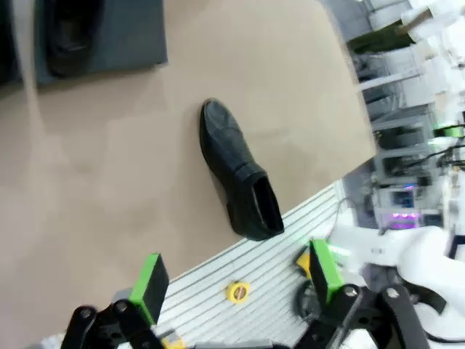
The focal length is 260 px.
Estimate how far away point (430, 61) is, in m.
1.604
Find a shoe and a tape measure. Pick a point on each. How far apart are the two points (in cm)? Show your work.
Shoe: at (254, 214), depth ≈ 43.7 cm
Tape measure: at (237, 290), depth ≈ 65.8 cm
Difference across the image ≈ 23.7 cm
Depth difference = 65.8 − 43.7 = 22.1 cm
Total distance = √(difference across the image² + depth difference²) = √(23.7² + 22.1²) = 32.4 cm
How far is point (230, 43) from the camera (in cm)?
53.2
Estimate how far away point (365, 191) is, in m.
2.522
